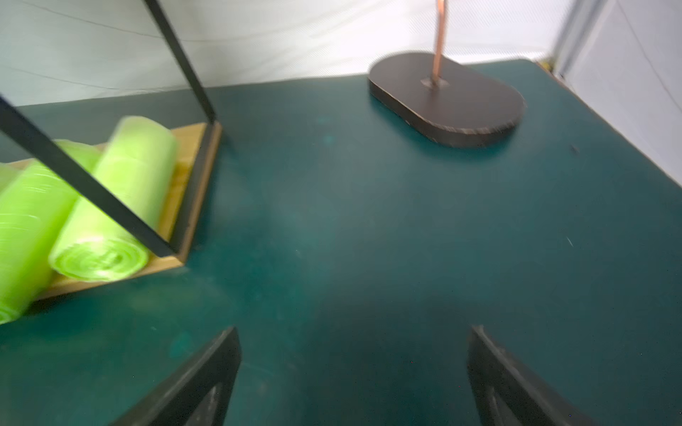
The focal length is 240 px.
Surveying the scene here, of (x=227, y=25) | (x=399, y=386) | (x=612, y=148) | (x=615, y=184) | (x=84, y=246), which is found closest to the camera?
(x=399, y=386)

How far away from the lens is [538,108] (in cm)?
28.7

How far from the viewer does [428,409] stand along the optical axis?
12.6cm

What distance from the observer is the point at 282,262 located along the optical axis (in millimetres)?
188

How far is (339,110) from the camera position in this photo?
1.083ft

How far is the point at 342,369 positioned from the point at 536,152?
0.261 meters

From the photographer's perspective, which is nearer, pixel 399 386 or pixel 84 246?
pixel 399 386

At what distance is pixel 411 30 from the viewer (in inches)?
14.25

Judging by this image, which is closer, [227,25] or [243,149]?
[243,149]

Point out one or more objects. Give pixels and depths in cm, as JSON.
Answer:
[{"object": "green rolls", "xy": [138, 170], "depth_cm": 20.0}]

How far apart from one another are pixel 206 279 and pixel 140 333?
49 millimetres

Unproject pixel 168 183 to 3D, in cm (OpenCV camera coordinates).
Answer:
(-16.7, -2.3, 22.6)

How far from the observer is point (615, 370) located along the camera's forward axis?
0.423ft

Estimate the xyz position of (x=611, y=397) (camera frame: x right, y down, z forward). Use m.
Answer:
(0.136, 0.090, 0.122)

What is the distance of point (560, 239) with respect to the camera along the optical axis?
0.588ft

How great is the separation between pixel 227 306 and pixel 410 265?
135 millimetres

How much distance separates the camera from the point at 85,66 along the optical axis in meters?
0.435

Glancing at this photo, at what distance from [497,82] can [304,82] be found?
28.3cm
